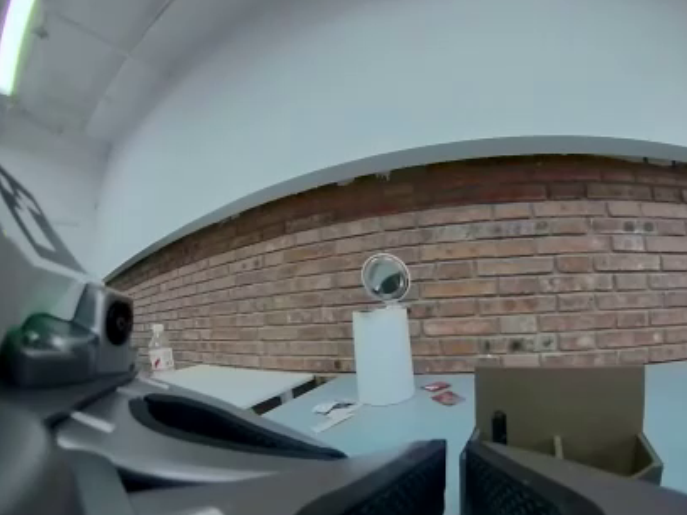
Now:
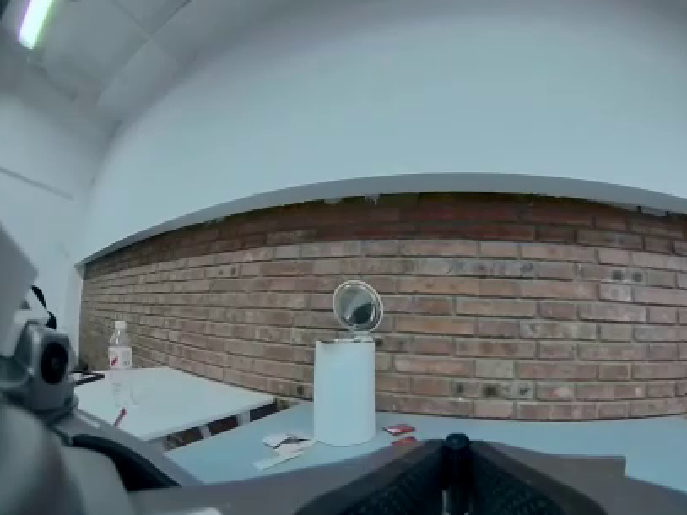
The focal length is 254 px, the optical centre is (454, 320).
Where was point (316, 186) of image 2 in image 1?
[326, 171]
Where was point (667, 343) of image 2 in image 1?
[681, 290]
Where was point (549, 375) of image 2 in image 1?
[570, 327]
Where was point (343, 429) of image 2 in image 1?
[386, 390]
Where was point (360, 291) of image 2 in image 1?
[386, 262]
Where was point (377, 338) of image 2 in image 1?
[406, 306]
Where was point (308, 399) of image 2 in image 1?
[345, 371]
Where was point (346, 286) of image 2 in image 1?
[373, 259]
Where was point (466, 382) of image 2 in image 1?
[493, 339]
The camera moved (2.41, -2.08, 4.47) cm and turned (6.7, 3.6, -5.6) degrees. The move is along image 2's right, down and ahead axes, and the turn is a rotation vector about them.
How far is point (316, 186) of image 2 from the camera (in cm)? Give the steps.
Match in image 1: (326, 171)
Lens distortion: too large to triangulate
Estimated depth: about 65.0 cm
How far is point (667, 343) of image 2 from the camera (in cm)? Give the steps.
Match in image 1: (681, 290)
Lens distortion: too large to triangulate
Estimated depth: about 65.3 cm
